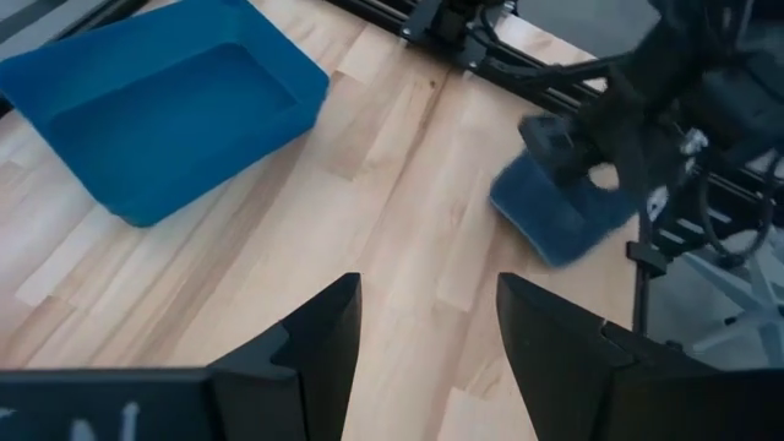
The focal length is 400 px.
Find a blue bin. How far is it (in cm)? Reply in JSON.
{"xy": [161, 104], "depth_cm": 44.7}
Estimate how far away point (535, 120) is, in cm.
39.8
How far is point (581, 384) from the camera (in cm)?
6.7
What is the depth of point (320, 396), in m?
0.068
